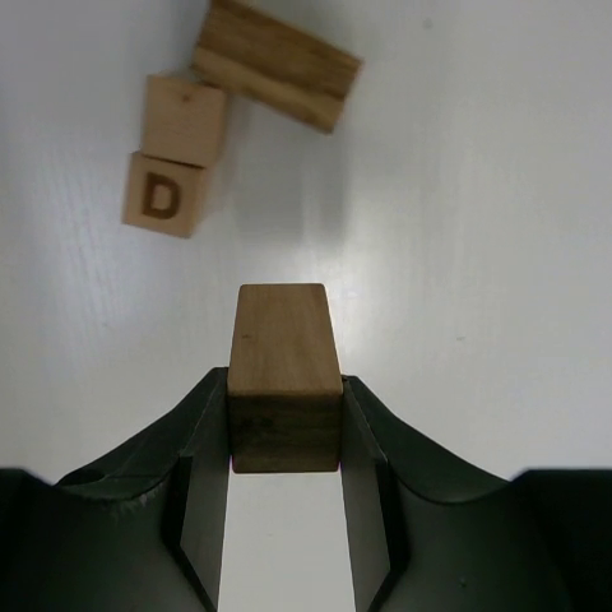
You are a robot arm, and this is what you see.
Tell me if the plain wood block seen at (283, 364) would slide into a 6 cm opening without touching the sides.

yes

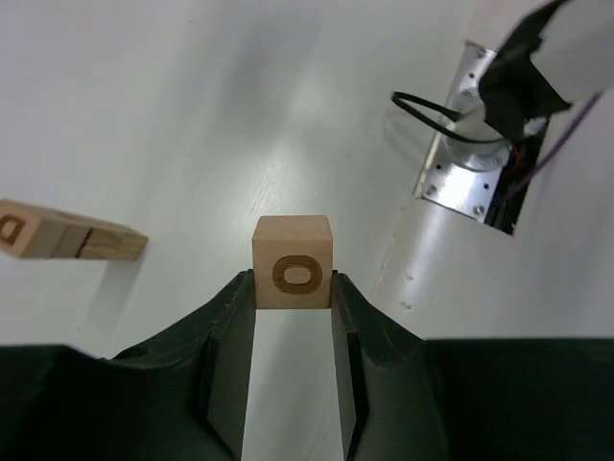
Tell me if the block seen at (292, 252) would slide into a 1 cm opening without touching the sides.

no

